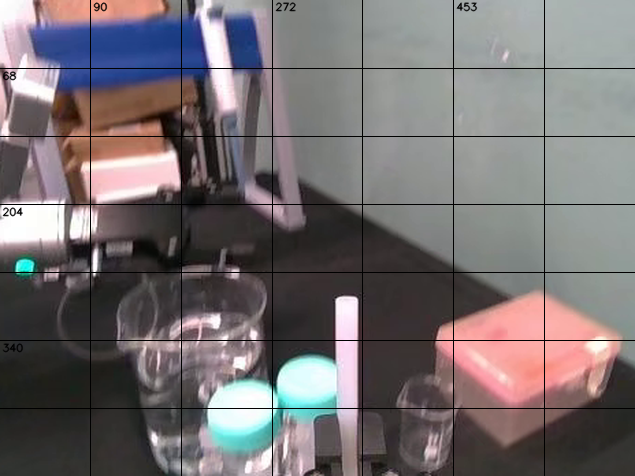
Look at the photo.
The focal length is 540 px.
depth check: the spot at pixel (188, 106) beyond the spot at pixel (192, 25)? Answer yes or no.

yes

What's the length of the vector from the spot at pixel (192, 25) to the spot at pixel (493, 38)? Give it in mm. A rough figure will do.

476 mm

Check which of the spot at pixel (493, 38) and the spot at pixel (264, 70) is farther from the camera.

the spot at pixel (493, 38)

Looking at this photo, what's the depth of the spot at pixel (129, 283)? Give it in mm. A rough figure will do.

614 mm

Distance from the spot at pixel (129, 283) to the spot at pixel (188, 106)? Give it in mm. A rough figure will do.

1473 mm

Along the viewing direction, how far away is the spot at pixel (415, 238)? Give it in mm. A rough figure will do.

1141 mm

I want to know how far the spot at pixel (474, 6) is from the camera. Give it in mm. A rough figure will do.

855 mm

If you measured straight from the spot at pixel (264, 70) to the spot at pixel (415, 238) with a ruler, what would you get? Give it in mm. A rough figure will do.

570 mm

